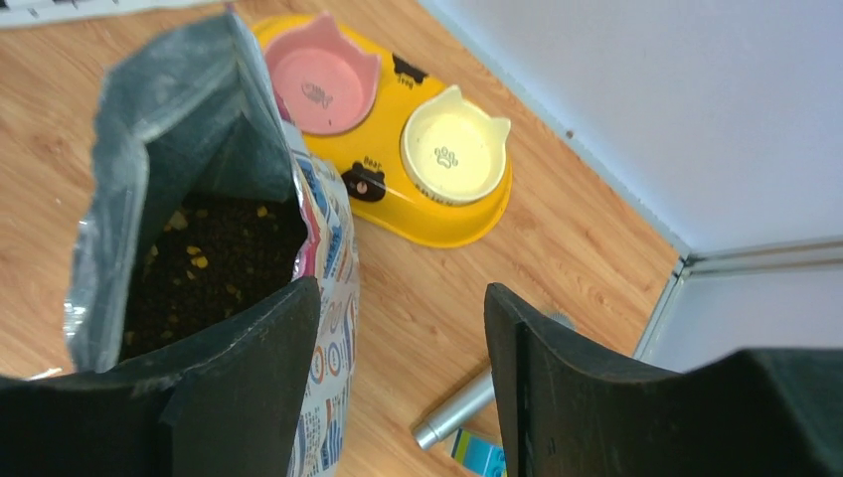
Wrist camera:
[request] Camera-to-yellow double-bowl feeder range?
a. 105.7 centimetres
b. 49.3 centimetres
[reply] b
[request] Quick one: lateral offset from the jaws to the bag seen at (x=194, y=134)?
a. 10.2 centimetres to the left
b. 10.2 centimetres to the right
[reply] a
[request] how much further forward from the jaw tips to the bag
a. 17.1 centimetres
b. 8.6 centimetres
c. 4.3 centimetres
d. 33.9 centimetres
[reply] b
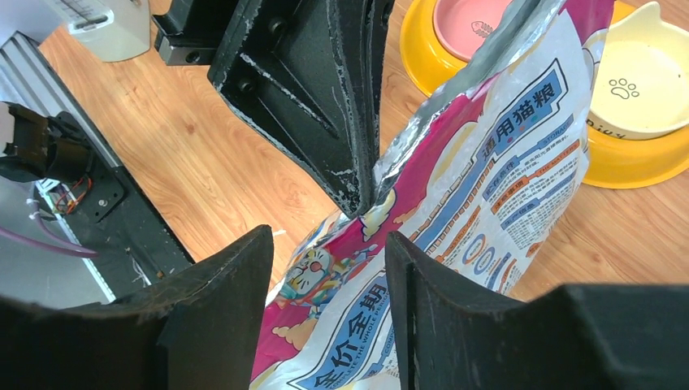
[request] Camera-to-bag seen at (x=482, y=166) range?
a. 38.9 centimetres
b. 18.7 centimetres
[reply] b
[request] Quick one: lateral offset from the jaws to the bag?
a. 8.2 centimetres to the right
b. 8.2 centimetres to the left
[reply] a
